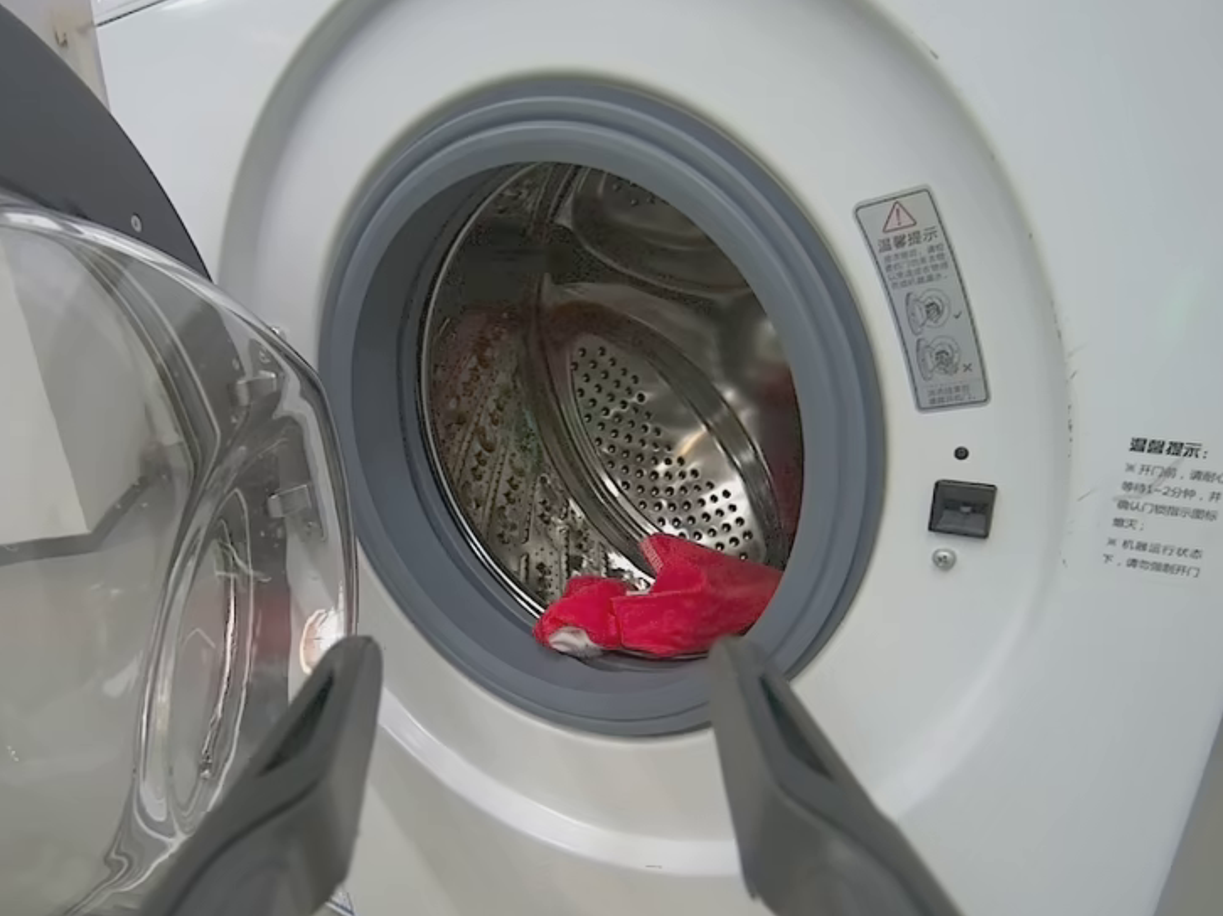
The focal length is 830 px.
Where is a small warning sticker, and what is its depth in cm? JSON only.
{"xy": [903, 231], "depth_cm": 29.4}
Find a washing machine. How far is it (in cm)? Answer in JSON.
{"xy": [799, 244], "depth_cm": 31.4}
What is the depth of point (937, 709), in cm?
34.6
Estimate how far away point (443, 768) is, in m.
0.541
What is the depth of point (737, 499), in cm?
73.9
